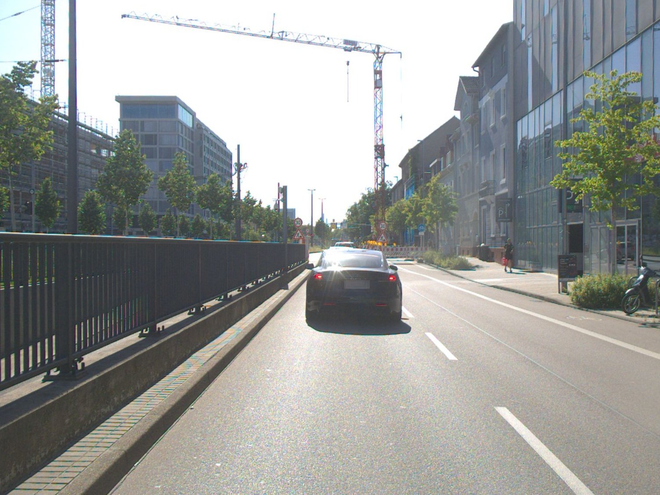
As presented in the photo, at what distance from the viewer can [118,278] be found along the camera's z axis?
6.48 metres

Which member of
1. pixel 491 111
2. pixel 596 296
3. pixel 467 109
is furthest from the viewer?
pixel 467 109

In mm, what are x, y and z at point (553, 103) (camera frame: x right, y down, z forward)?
(12077, -7418, 37934)

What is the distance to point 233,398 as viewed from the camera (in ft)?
23.2

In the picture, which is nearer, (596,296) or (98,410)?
(98,410)

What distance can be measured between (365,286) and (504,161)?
37741mm

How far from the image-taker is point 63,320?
204 inches

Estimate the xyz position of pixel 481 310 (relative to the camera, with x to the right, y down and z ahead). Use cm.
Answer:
(378, 150, 1756)

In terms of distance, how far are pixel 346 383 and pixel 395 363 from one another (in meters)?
1.45

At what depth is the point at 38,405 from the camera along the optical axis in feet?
14.5

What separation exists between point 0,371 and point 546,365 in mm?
7030

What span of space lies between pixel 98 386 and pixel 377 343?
630 centimetres

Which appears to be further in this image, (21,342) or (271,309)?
(271,309)

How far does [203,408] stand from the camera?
667 centimetres

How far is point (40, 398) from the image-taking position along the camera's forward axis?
4.58 m

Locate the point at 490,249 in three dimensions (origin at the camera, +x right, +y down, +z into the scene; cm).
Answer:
(1210, 18, 5315)

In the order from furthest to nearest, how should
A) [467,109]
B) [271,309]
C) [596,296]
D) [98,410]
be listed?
[467,109] → [596,296] → [271,309] → [98,410]

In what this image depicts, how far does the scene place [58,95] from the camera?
2000cm

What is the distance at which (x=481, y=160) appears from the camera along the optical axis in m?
56.2

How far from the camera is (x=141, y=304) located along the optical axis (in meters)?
7.23

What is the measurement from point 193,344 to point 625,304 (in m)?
12.3

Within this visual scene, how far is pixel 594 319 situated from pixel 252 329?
8.56 meters

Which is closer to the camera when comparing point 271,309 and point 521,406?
point 521,406
